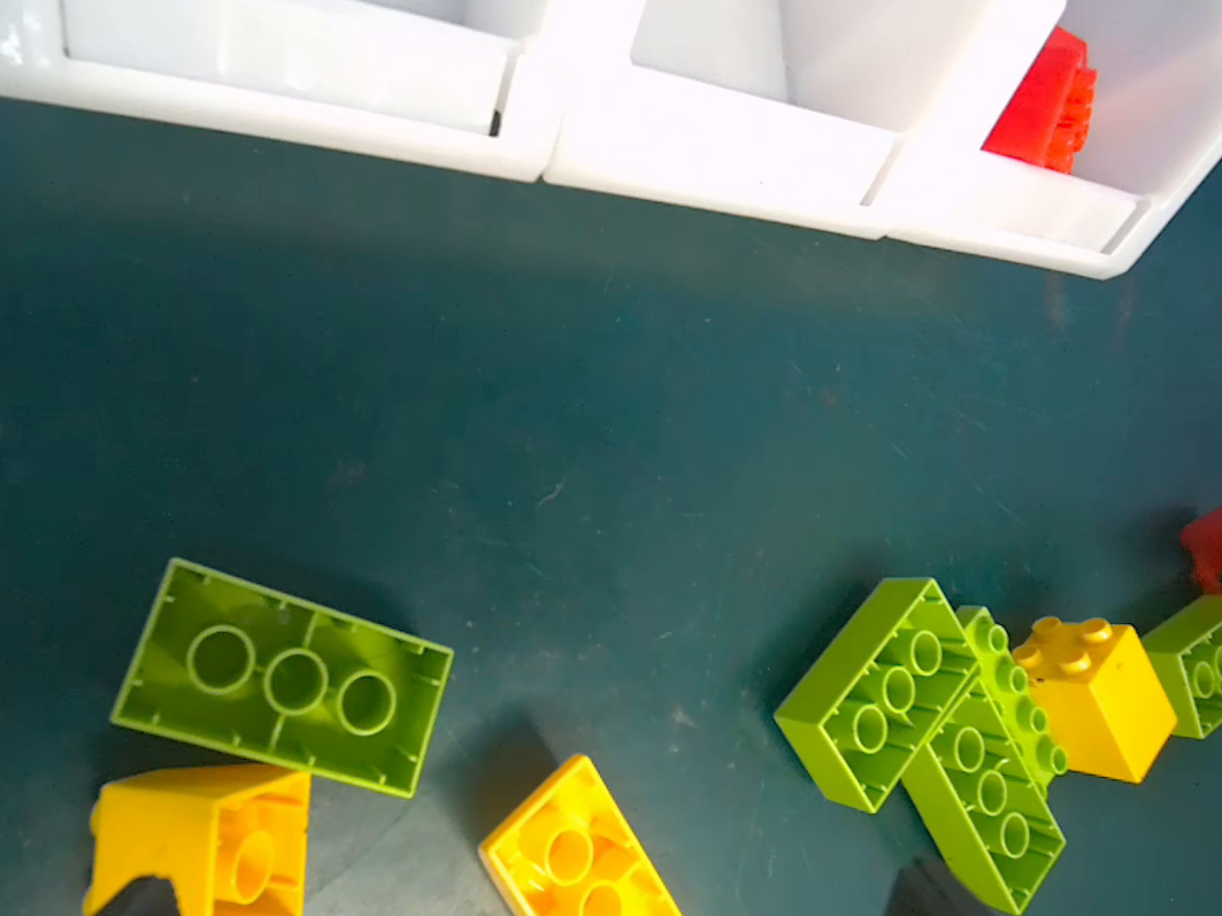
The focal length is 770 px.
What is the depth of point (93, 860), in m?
0.17
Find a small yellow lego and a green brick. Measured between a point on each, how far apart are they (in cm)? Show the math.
Small yellow lego: pixel (565, 860), depth ≈ 18.7 cm
Green brick: pixel (266, 677), depth ≈ 16.3 cm
Offset across the image ≈ 8.0 cm
Depth offset = 18.7 - 16.3 = 2.4 cm
Total distance = √(offset across the image² + depth offset²) = √(8.0² + 2.4²) = 8.4 cm
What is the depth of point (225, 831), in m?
0.15
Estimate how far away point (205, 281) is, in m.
0.19
